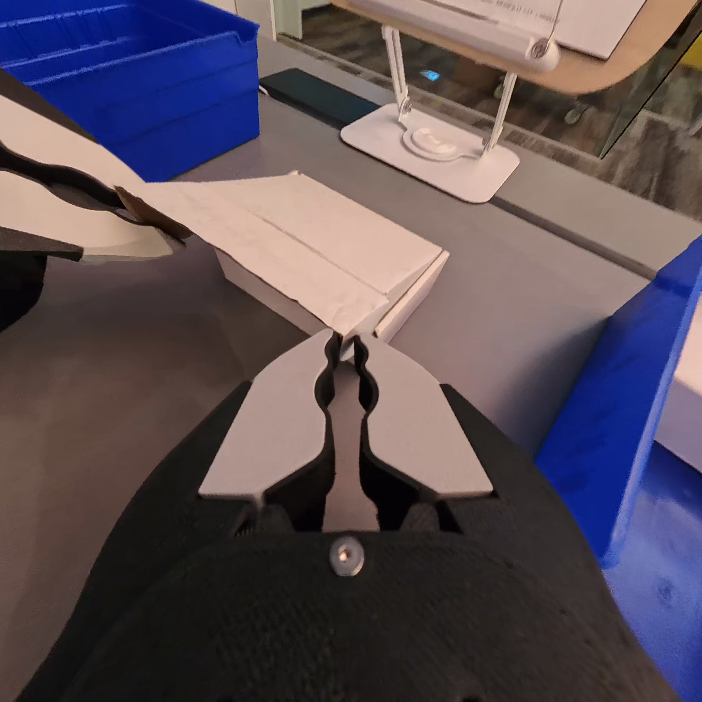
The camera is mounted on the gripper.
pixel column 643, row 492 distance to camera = 20.4 cm
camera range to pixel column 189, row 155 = 32.4 cm
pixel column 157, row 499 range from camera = 6.3 cm
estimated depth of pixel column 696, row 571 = 18.3 cm
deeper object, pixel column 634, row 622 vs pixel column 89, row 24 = pixel column 89, row 24
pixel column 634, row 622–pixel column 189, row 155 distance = 52.5 cm
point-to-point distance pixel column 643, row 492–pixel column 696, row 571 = 4.6 cm
